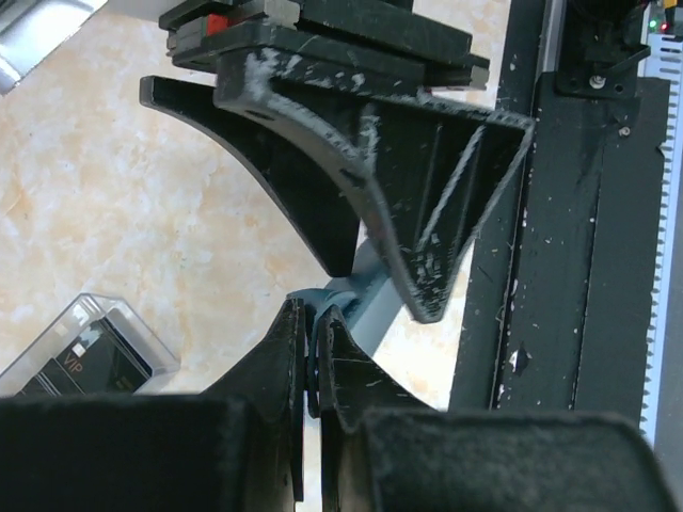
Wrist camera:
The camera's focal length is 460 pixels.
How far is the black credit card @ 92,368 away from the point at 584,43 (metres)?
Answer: 0.544 meters
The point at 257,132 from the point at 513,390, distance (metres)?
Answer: 0.335 meters
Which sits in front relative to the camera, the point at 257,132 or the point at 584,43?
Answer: The point at 257,132
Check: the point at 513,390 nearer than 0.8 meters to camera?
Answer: Yes
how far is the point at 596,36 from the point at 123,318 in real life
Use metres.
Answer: 0.515 meters
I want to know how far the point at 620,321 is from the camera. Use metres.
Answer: 0.411 meters
